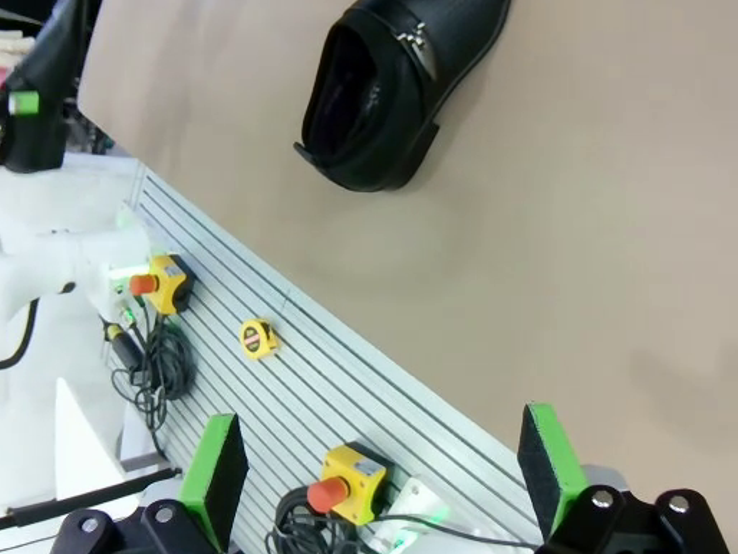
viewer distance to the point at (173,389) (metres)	0.909
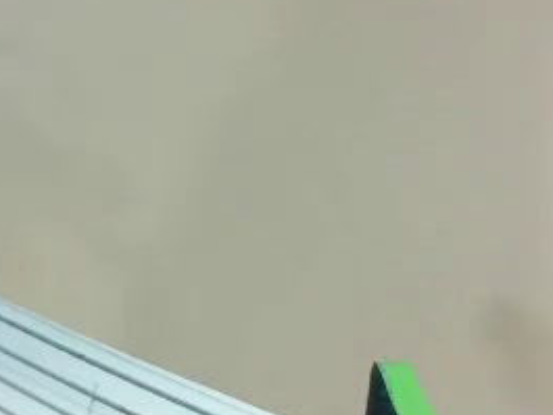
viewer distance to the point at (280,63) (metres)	0.448
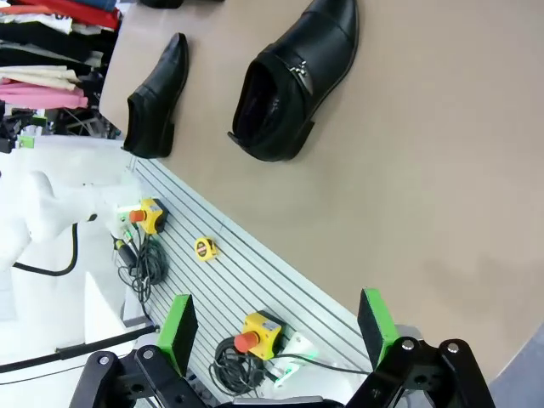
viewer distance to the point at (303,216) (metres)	0.435
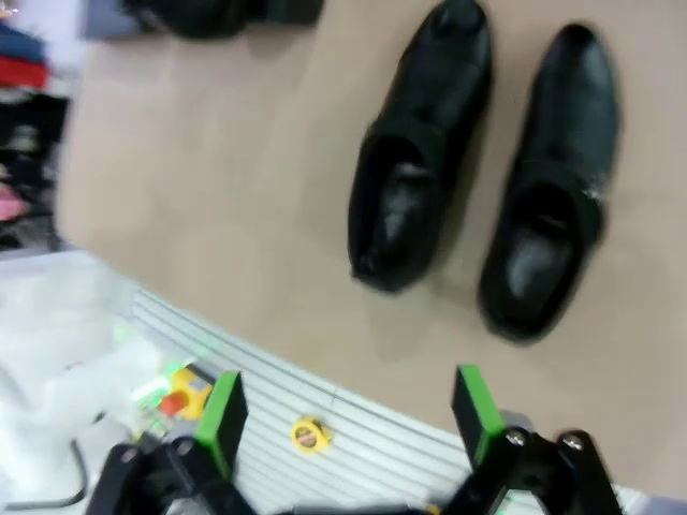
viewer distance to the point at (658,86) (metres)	0.240
